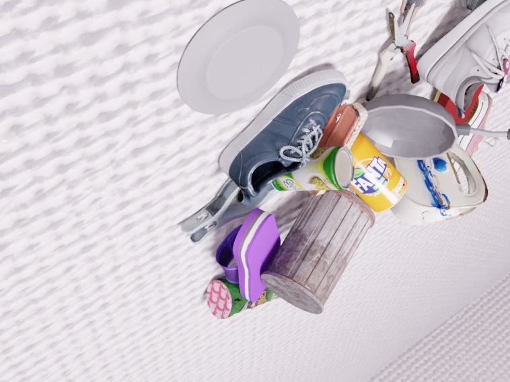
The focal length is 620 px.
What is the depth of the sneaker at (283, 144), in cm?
89.2
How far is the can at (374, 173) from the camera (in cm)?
105.8
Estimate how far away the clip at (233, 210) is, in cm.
99.8
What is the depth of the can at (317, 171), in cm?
95.1
